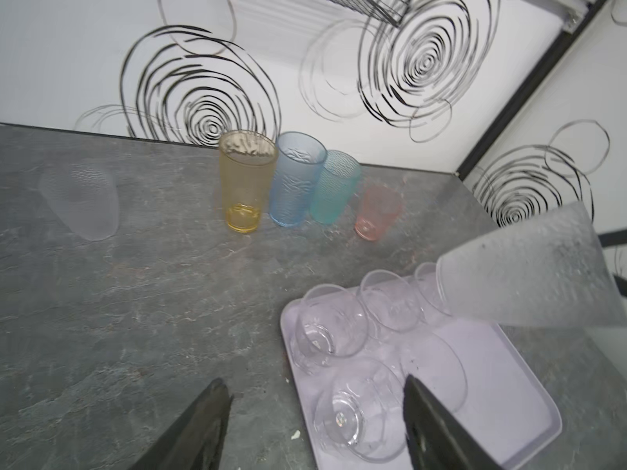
Seen from the camera, the spot at pixel 77,28 lies further off than the spot at pixel 612,294 by about 29.8 centimeters.
The scene depth at the spot at pixel 488,43 is 60.6 centimeters.
The z-distance from the camera to the spot at pixel 130,154 is 50.5 centimeters.
From the camera's viewpoint, the closer of the spot at pixel 99,338 and the spot at pixel 304,189 is the spot at pixel 99,338.
